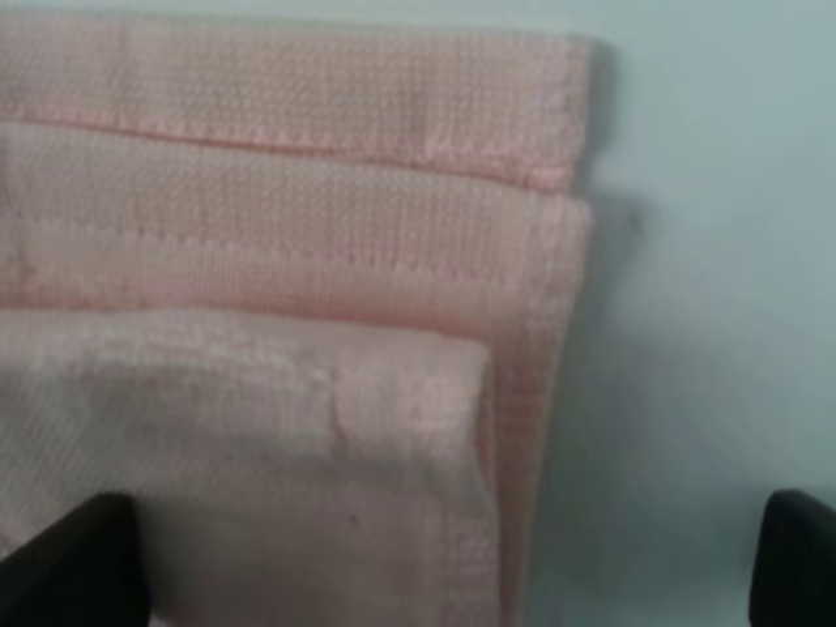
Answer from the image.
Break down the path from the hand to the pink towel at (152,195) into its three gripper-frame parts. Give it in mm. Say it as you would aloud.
Left by forty-two millimetres / up by forty-four millimetres / forward by twenty millimetres
